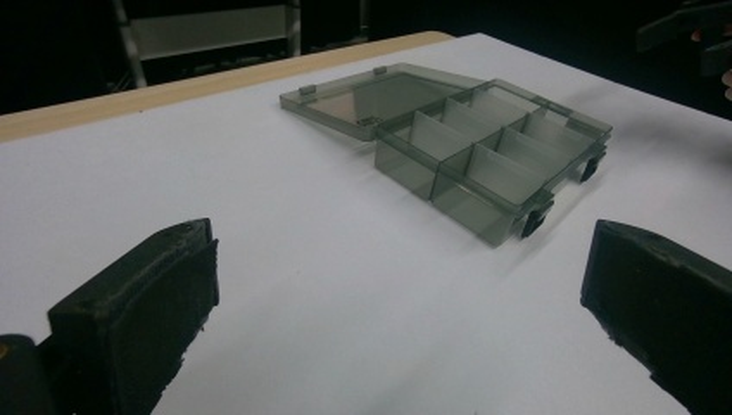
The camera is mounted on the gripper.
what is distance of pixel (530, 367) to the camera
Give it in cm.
21.0cm
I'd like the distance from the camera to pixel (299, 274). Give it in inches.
9.5in
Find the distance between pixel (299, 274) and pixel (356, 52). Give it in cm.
42.2cm
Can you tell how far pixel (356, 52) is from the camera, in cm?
56.0cm
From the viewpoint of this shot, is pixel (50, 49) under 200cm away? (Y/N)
Y
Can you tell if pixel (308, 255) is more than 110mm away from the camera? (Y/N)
Y
